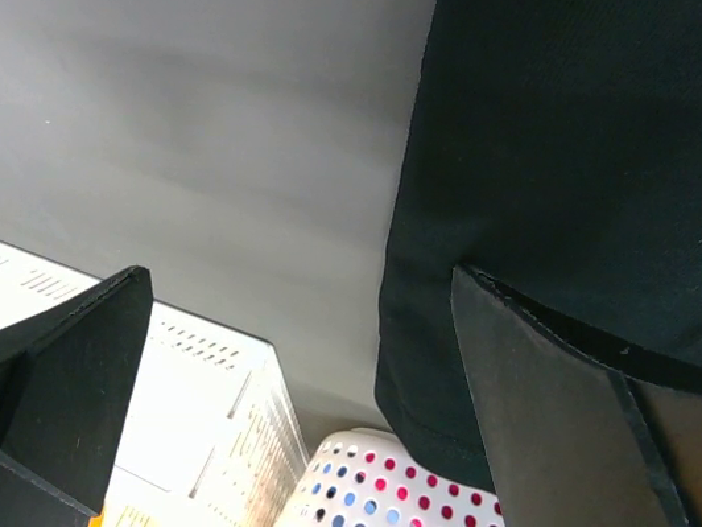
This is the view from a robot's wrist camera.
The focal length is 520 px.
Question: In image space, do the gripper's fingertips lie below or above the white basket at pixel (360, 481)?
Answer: The gripper's fingertips appear above the white basket at pixel (360, 481) in the 2D image.

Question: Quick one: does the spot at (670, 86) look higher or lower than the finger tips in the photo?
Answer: In the photo, the spot at (670, 86) appears higher than the finger tips.

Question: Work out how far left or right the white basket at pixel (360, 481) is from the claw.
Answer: Something like 3.3 centimetres right.

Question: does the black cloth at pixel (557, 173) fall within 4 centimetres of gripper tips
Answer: No.

